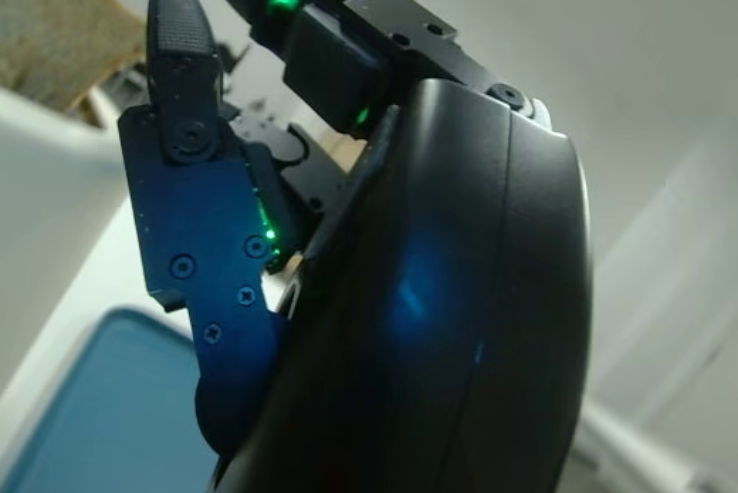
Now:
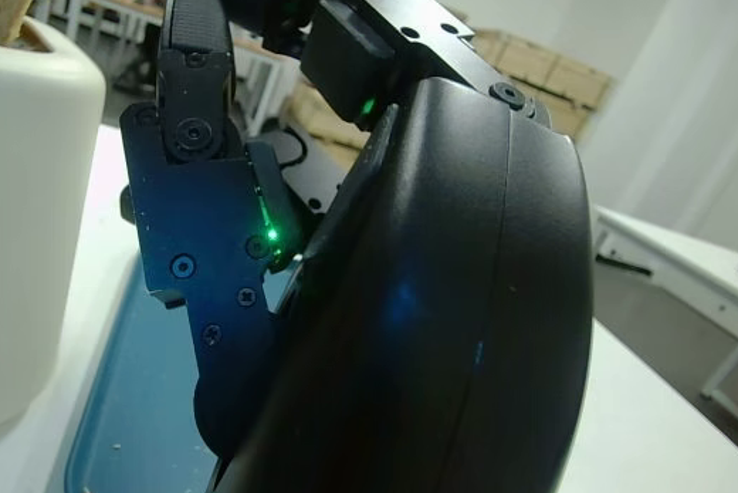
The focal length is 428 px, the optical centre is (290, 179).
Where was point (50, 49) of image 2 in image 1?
[101, 124]
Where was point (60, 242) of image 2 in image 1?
[37, 312]
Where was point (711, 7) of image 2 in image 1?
[686, 217]
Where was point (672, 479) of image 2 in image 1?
out of view
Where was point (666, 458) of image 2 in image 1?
out of view
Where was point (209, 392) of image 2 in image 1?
on the gripper
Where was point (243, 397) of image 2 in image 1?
on the gripper
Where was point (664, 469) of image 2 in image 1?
out of view
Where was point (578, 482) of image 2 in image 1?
out of view
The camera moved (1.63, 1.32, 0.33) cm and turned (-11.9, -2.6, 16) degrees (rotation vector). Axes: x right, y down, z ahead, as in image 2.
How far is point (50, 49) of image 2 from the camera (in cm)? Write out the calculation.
Match in image 1: (101, 124)
Lens distortion: small
Without the rotation = (101, 124) rotated by (11.9, 2.6, -16) degrees = (97, 87)
Disparity in x = 97 - 50 = 47 px
Pixels from centre = 97 - 290 = -193 px
Depth = (focal length * move right - pixels from centre * move ahead) / disparity = (428 * 1.63 - (-193) * 0.33) / 47 = (697.64 - (-63.69)) / 47 = 761.33 / 47 = 16.2 cm
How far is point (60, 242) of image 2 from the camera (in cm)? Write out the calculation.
Match in image 1: (37, 312)
Lens distortion: small
Without the rotation = (37, 312) rotated by (11.9, 2.6, -16) degrees = (106, 274)
Disparity in x = 106 - 60 = 46 px
Pixels from centre = 106 - 290 = -184 px
Depth = (focal length * move right - pixels from centre * move ahead) / disparity = (428 * 1.63 - (-184) * 0.33) / 46 = (697.64 - (-60.72)) / 46 = 758.36 / 46 = 16.5 cm
